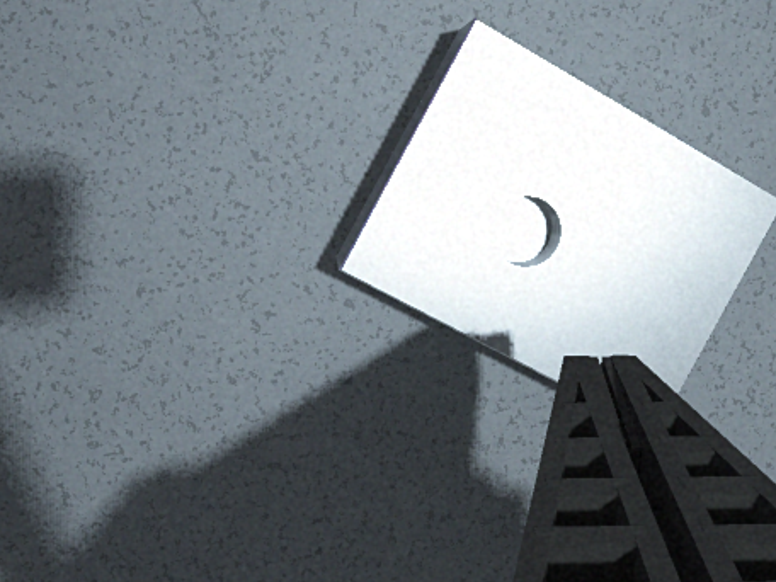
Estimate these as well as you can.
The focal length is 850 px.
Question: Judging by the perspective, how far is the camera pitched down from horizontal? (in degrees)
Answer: 79

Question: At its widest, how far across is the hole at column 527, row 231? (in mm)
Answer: 17

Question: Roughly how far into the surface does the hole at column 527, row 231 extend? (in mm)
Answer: 8

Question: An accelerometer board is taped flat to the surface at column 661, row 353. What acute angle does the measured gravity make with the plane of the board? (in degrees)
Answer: 90

